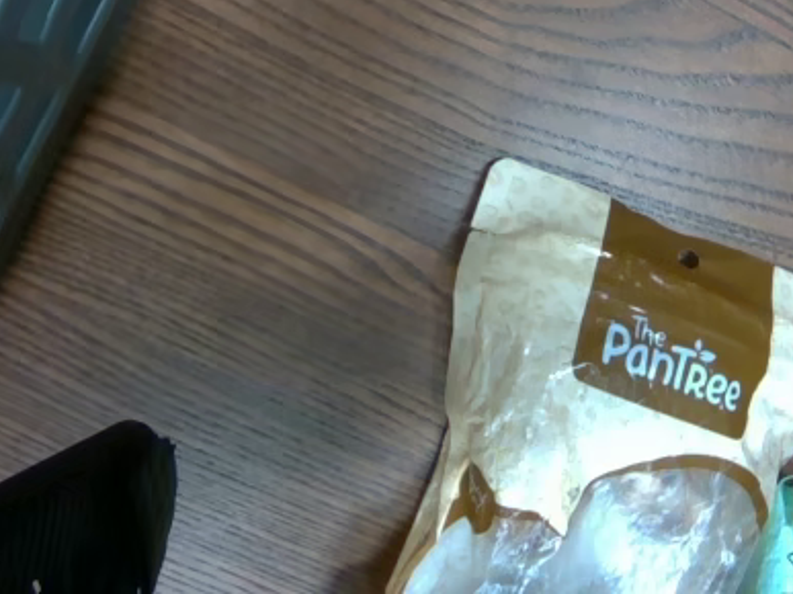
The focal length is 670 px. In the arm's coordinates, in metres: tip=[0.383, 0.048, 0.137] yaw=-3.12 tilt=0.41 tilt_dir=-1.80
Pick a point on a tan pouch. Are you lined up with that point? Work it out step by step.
Tan pouch: at (650, 361)
Where the gripper would land: (435, 298)
Error right in the image ≈ 0.068 m
Error up in the image ≈ -0.016 m
Image right, in the arm's axes = (cos(yaw), sin(yaw)) = (cos(-3.12), sin(-3.12)) = (-1.000, -0.022)
Image up, in the arm's axes = (-sin(yaw), cos(yaw)) = (0.022, -1.000)
Move = error right × image right + error up × image up = 0.068 × (-1.000, -0.022) + (-0.016) × (0.022, -1.000) = (-0.068, 0.015) m
New position = tip + move = (0.383, 0.048) + (-0.068, 0.015) = (0.315, 0.063) m
Distance to move = √((-0.068)² + 0.015²) = 0.070 m
Lined up (within 0.02 m)? 0.070 ≥ 0.02, so no
